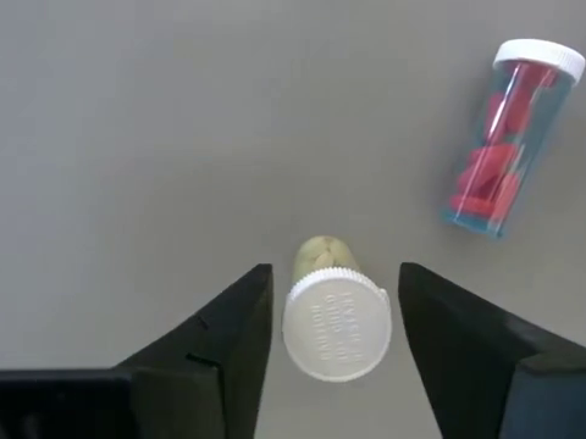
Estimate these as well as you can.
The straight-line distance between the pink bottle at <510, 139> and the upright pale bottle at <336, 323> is 0.085 m.
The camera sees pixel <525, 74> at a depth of 0.120 m.
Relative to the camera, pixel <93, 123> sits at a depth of 0.143 m.
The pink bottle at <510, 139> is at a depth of 0.123 m.
